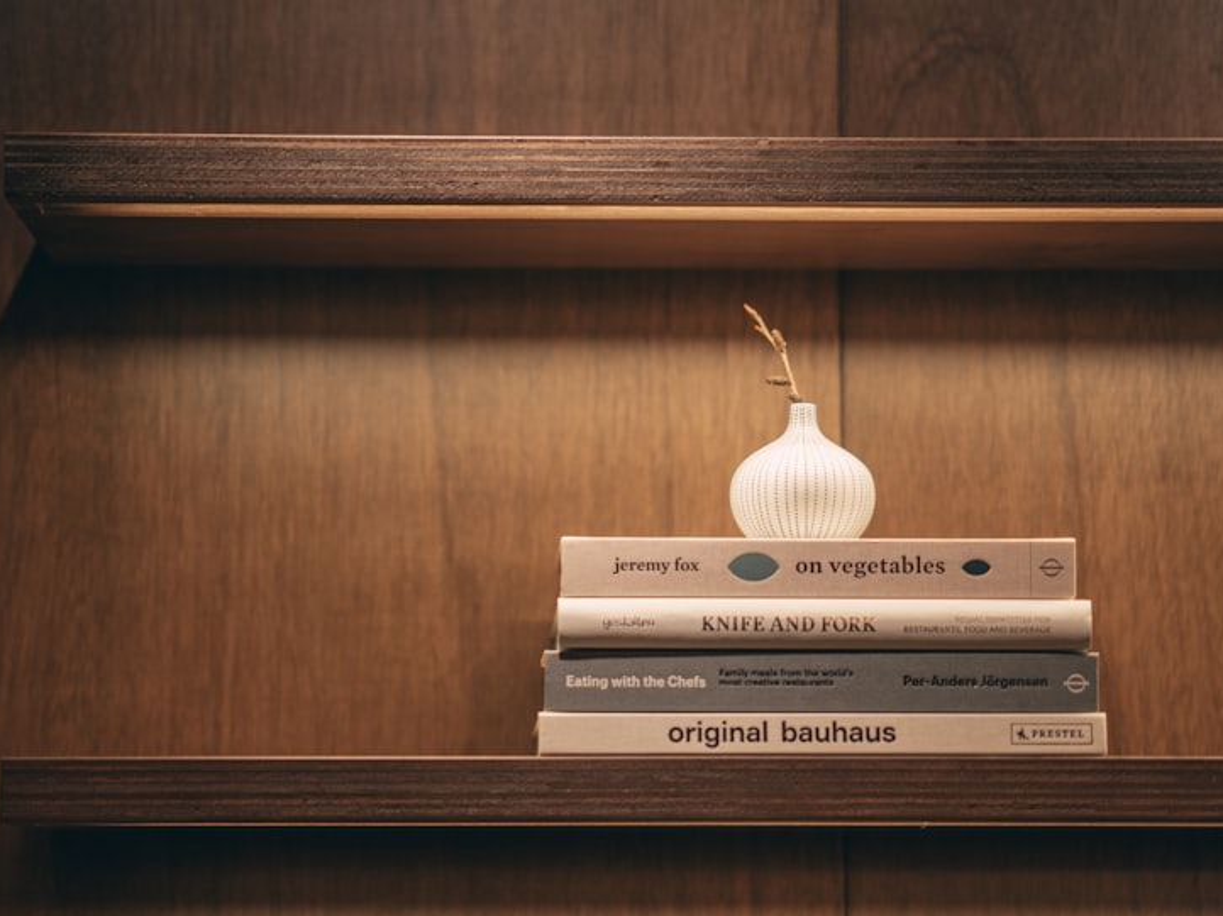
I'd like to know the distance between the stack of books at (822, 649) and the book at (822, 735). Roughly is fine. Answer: ~4 centimetres
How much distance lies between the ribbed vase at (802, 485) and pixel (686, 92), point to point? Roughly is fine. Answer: ~25 centimetres
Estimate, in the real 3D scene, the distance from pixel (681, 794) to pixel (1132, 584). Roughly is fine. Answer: ~30 centimetres
